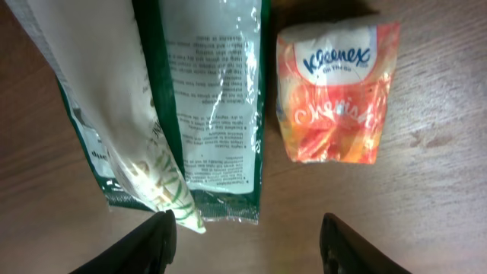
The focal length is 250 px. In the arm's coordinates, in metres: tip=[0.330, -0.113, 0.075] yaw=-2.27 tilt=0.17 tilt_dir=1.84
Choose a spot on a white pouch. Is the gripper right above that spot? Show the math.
White pouch: at (137, 152)
Spot straight below the gripper: (253, 128)
Gap right in the picture ≈ -0.054 m
Gap up in the picture ≈ 0.010 m (measured in the arm's xy plane; from this camera angle, the point appears below the landing spot)
Picture right, in the arm's axes = (cos(yaw), sin(yaw)) = (cos(-2.27), sin(-2.27)) = (-0.644, -0.765)
Picture up, in the arm's axes = (-sin(yaw), cos(yaw)) = (0.765, -0.644)
Move = gap right × picture right + gap up × picture up = -0.054 × (-0.644, -0.765) + 0.010 × (0.765, -0.644) = (0.042, 0.035) m
Target = tip + move = (0.330, -0.113) + (0.042, 0.035) = (0.372, -0.078) m
Distance to move = √(0.042² + 0.035²) = 0.055 m
Lined up (within 0.02 m)? 0.055 ≥ 0.02, so no
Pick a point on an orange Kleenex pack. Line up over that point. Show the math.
Orange Kleenex pack: at (334, 96)
Spot straight below the gripper: (253, 128)
Gap right in the picture ≈ 0.042 m
Gap up in the picture ≈ 0.030 m
Picture right, in the arm's axes = (cos(yaw), sin(yaw)) = (cos(-2.27), sin(-2.27)) = (-0.644, -0.765)
Picture up, in the arm's axes = (-sin(yaw), cos(yaw)) = (0.765, -0.644)
Move = gap right × picture right + gap up × picture up = 0.042 × (-0.644, -0.765) + 0.030 × (0.765, -0.644) = (-0.004, -0.051) m
Target = tip + move = (0.330, -0.113) + (-0.004, -0.051) = (0.326, -0.164) m
Distance to move = √((-0.004)² + (-0.051)²) = 0.051 m
Lined up already (within 0.02 m)? 0.051 ≥ 0.02, so no
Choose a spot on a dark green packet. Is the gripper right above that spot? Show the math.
Dark green packet: at (221, 99)
Spot straight below the gripper: (253, 128)
Gap right in the picture ≈ -0.020 m
Gap up in the picture ≈ 0.020 m
Picture right, in the arm's axes = (cos(yaw), sin(yaw)) = (cos(-2.27), sin(-2.27)) = (-0.644, -0.765)
Picture up, in the arm's axes = (-sin(yaw), cos(yaw)) = (0.765, -0.644)
Move = gap right × picture right + gap up × picture up = -0.020 × (-0.644, -0.765) + 0.020 × (0.765, -0.644) = (0.028, 0.002) m
Target = tip + move = (0.330, -0.113) + (0.028, 0.002) = (0.358, -0.111) m
Distance to move = √(0.028² + 0.002²) = 0.028 m
Lined up (within 0.02 m)? 0.028 ≥ 0.02, so no
